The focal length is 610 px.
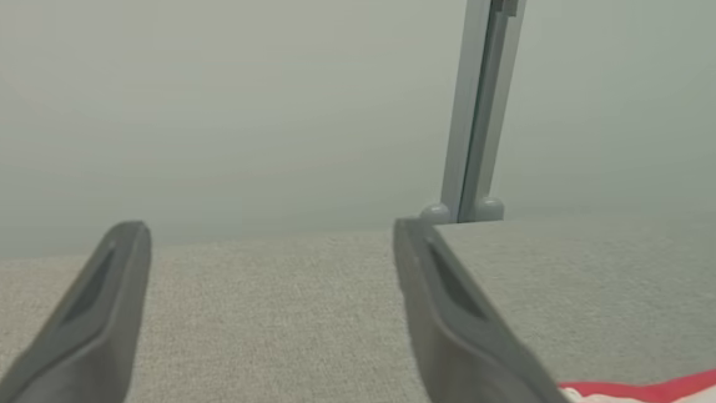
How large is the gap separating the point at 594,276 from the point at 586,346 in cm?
8.0

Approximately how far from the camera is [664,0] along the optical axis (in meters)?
0.747

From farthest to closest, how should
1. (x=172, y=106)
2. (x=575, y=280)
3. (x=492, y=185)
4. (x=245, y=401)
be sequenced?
(x=492, y=185) → (x=172, y=106) → (x=575, y=280) → (x=245, y=401)

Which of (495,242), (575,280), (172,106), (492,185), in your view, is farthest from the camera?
(492,185)

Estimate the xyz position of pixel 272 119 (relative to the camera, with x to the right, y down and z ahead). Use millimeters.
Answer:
(-94, -90, 668)

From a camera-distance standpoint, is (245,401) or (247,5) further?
(247,5)

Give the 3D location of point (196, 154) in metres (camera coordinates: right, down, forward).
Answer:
(-0.177, -0.052, 0.659)

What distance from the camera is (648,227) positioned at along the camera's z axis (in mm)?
483

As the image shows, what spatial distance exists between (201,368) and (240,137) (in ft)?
1.323

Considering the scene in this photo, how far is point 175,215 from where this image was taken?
68.2 centimetres

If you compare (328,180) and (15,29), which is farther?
(328,180)

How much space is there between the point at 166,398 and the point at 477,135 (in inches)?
22.62

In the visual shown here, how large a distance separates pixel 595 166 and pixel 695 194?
0.530 feet

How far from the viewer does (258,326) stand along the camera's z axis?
13.07 inches

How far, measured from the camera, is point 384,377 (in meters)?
0.298

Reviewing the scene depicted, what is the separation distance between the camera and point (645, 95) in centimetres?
80.2

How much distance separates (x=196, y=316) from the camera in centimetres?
33.7

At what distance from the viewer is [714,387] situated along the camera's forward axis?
285 millimetres

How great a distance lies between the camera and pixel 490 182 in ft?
2.642

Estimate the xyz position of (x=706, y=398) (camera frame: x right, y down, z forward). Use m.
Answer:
(0.147, 0.084, 0.277)

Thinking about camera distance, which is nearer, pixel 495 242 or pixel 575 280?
pixel 575 280

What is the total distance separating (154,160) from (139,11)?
15.8 centimetres

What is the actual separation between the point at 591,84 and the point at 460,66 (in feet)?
0.577
